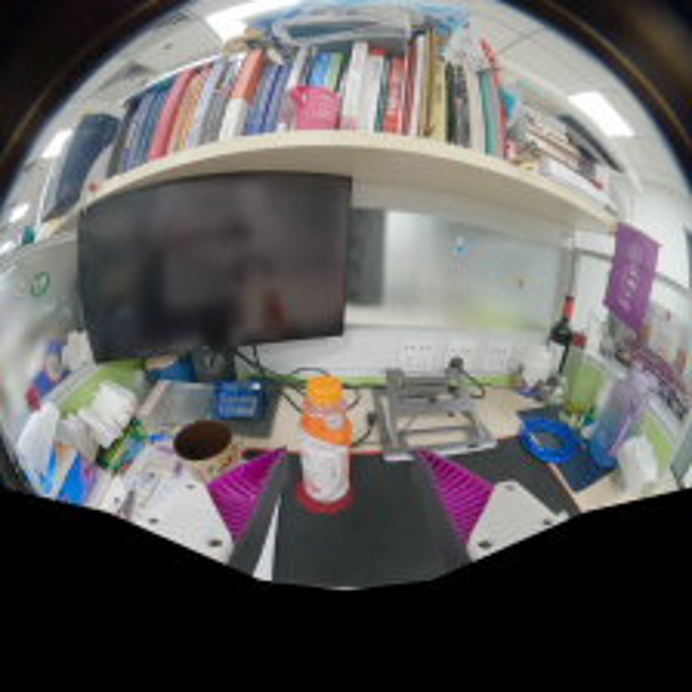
Operator: Measured from the camera, is the point at column 535, row 449 farther than the point at column 390, row 128?
Robot: yes
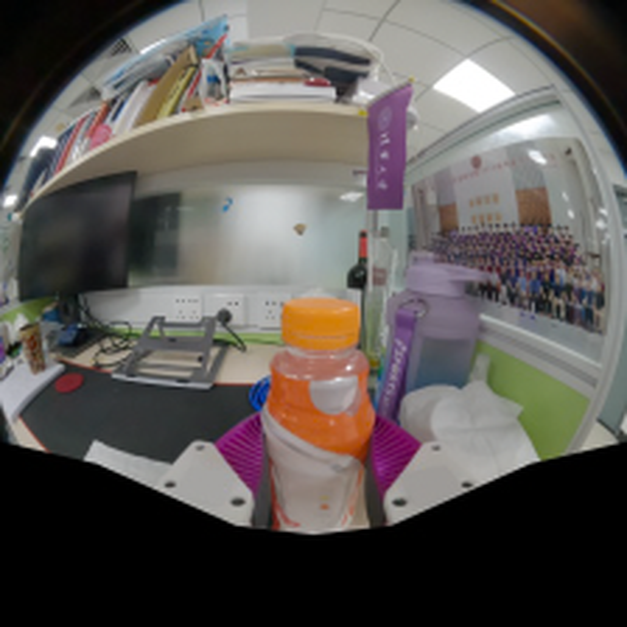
Operator: Measured from the camera, is the point at column 340, row 407 farther than the point at column 426, row 426?
Robot: no
